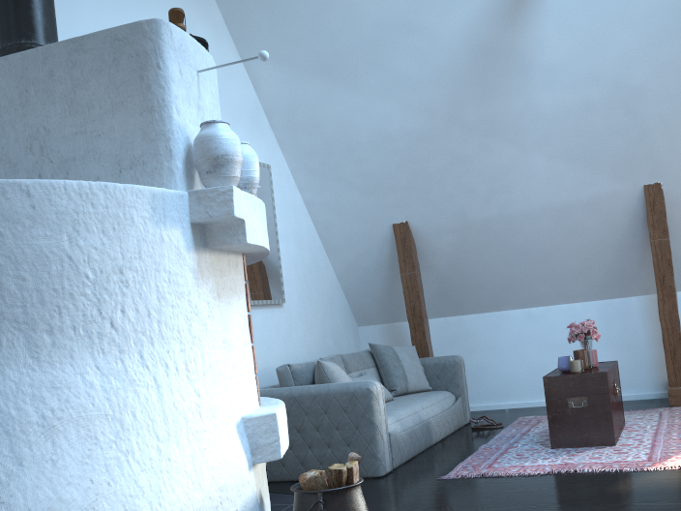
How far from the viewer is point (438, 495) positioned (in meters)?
4.64

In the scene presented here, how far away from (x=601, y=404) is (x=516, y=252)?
8.06 feet

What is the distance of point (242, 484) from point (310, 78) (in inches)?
175

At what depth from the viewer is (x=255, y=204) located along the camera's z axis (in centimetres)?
377

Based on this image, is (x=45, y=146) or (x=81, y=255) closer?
(x=81, y=255)

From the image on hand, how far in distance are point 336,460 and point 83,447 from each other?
293 cm

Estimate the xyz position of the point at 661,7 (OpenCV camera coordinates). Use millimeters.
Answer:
(2303, -1779, 6190)

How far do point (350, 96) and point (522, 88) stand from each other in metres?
1.41

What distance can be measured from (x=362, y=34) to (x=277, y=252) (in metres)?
1.90

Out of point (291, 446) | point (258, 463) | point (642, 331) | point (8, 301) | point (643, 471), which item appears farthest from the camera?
point (642, 331)

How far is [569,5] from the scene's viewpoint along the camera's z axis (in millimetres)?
6332

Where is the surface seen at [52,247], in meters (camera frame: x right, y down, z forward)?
(-0.97, -0.03, 2.92)

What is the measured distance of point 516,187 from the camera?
24.3 feet

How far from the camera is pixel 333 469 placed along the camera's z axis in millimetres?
3628

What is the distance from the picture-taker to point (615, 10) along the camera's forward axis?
628 cm

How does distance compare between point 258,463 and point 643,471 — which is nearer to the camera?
point 258,463

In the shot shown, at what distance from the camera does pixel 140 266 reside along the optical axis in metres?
3.17

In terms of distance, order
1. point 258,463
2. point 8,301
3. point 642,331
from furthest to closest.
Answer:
point 642,331 → point 258,463 → point 8,301

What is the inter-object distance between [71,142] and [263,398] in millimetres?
1647

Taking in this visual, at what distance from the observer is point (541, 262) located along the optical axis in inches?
309

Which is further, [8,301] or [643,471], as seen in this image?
[643,471]

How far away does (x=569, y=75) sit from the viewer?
6660 mm

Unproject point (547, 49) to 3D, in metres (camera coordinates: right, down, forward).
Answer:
(1.58, -1.56, 6.58)
